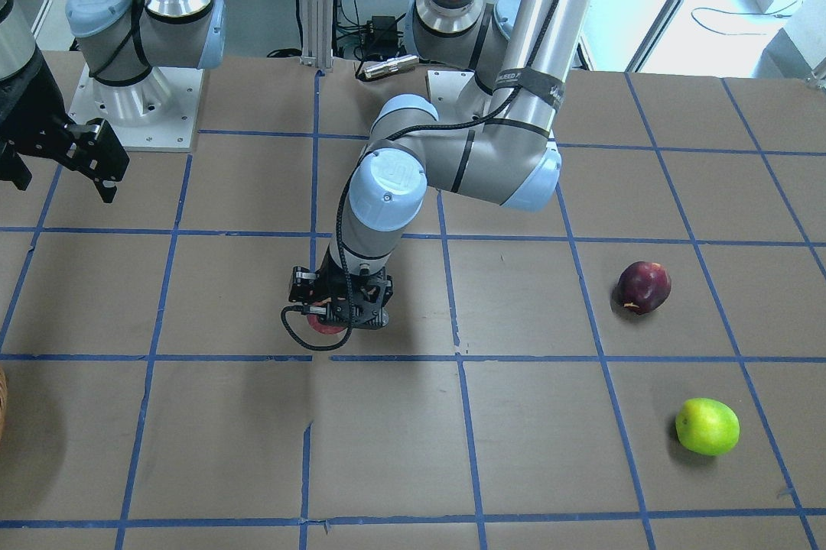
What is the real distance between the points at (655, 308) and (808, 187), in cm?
50.1
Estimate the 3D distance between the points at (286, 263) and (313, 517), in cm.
41.7
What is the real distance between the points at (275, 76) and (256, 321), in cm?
59.7
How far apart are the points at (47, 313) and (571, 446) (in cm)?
85.5
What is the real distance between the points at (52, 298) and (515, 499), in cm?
79.5
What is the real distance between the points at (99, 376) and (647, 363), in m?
0.88
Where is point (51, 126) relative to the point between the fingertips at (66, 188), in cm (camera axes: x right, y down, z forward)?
3.9, -3.8, -9.8
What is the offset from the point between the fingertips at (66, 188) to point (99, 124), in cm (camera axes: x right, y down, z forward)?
7.4, -4.4, -8.3
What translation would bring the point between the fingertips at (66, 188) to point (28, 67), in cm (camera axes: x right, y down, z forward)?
4.3, -7.4, -13.8
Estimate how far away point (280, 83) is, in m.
1.17
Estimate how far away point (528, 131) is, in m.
0.59
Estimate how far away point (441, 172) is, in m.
0.61
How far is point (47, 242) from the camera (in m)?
0.94
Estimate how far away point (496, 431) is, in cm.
80.7
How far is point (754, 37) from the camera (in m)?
2.58
